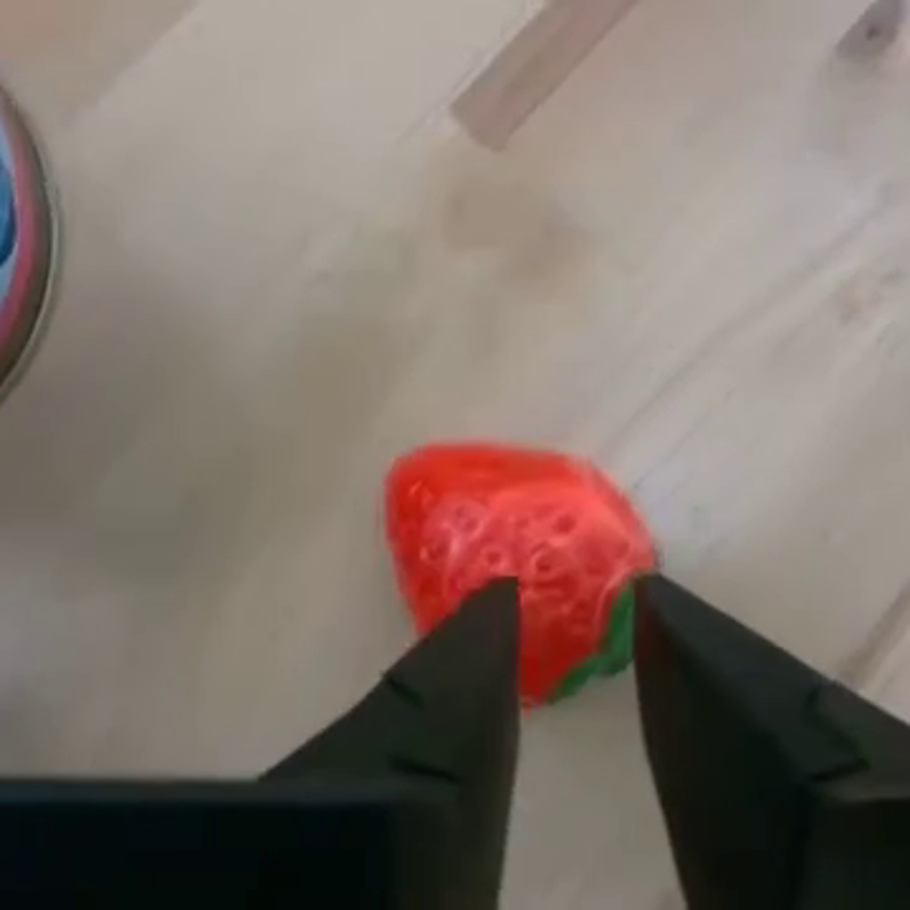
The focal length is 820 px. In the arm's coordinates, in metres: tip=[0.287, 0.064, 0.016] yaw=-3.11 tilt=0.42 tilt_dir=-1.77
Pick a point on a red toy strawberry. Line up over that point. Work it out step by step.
Red toy strawberry: at (501, 542)
Going straight down, the gripper lands at: (570, 597)
Gap right in the picture ~ -0.010 m
Gap up in the picture ~ 0.008 m
Picture right, in the arm's axes = (cos(yaw), sin(yaw)) = (cos(-3.11), sin(-3.11)) = (-1.000, -0.032)
Picture up, in the arm's axes = (-sin(yaw), cos(yaw)) = (0.032, -1.000)
Move = gap right * picture right + gap up * picture up = -0.010 * (-1.000, -0.032) + 0.008 * (0.032, -1.000) = (0.010, -0.008) m
New position = tip + move = (0.287, 0.064) + (0.010, -0.008) = (0.297, 0.056) m
Length of the move = sqrt(0.010**2 + (-0.008)**2) = 0.013 m
Lined up before the move (within 0.02 m)? 0.013 < 0.02, so yes
